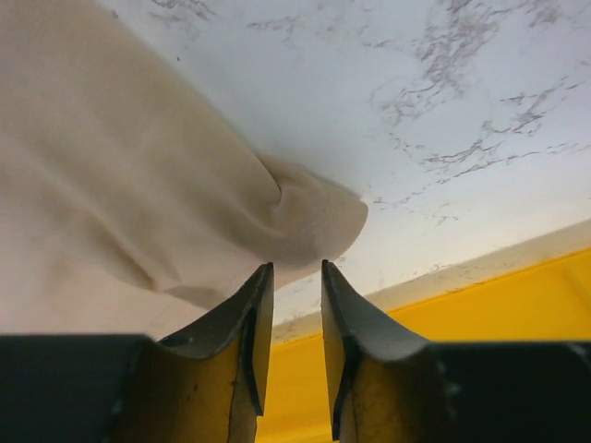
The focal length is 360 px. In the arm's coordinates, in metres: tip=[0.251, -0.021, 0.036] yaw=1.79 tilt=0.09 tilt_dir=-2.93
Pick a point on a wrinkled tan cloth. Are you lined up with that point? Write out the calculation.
Wrinkled tan cloth: at (127, 182)
Where the gripper would land: (296, 235)
Offset right in the picture: about -0.067 m
Offset up in the picture: about 0.028 m
Picture right, in the arm's axes = (cos(yaw), sin(yaw)) = (cos(1.79), sin(1.79)) = (-0.217, 0.976)
Picture up, in the arm's axes = (-sin(yaw), cos(yaw)) = (-0.976, -0.217)
Move = offset right * picture right + offset up * picture up = -0.067 * (-0.217, 0.976) + 0.028 * (-0.976, -0.217) = (-0.013, -0.071) m
New position = tip + move = (0.251, -0.021) + (-0.013, -0.071) = (0.238, -0.092) m
Distance to move = sqrt((-0.013)^2 + (-0.071)^2) = 0.072 m
Lined up (within 0.02 m)? 0.072 >= 0.02, so no
